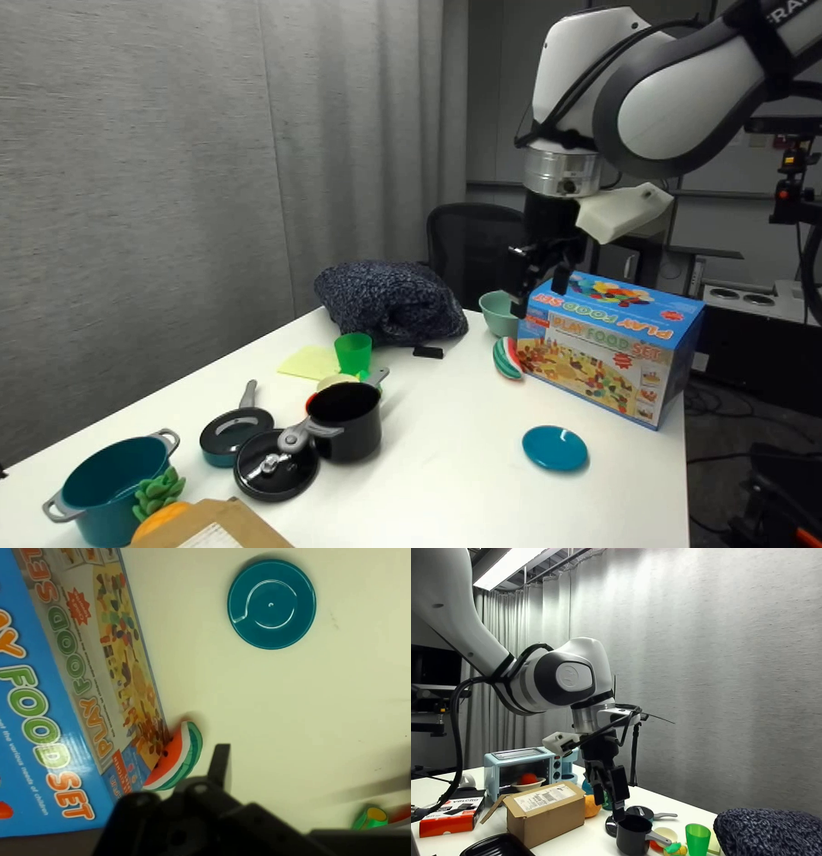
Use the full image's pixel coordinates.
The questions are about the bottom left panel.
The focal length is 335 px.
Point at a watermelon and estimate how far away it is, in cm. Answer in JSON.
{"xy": [181, 761], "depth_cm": 45.1}
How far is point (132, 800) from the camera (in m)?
0.11
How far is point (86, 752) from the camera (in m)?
0.30
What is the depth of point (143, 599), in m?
0.40
